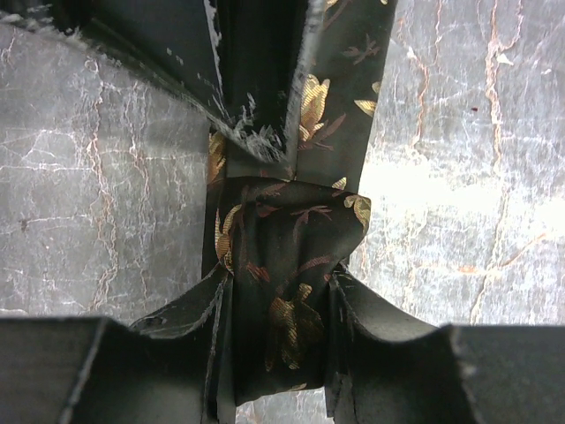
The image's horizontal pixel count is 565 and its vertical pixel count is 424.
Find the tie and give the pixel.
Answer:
[291, 239]

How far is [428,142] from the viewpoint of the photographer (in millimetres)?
166

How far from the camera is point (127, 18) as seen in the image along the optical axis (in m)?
0.087

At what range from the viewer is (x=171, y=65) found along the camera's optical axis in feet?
0.319

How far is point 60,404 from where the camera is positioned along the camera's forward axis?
3.0 cm

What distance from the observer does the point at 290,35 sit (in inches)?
3.43

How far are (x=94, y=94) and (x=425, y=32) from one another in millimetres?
159

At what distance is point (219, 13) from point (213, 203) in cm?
8.1

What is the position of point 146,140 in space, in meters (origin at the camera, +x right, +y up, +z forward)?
(-0.065, 0.033, 0.159)

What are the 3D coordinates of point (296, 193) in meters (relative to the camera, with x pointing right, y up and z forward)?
(0.003, 0.008, 0.128)

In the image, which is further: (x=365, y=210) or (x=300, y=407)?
(x=365, y=210)

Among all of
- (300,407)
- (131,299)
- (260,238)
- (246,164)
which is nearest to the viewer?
(300,407)

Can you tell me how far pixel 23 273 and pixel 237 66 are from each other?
140 millimetres

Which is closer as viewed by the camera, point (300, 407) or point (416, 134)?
point (300, 407)

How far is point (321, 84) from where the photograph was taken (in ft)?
0.480

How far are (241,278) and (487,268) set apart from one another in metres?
0.125

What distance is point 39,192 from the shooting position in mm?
157

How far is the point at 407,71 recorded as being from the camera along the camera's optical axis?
0.165 metres
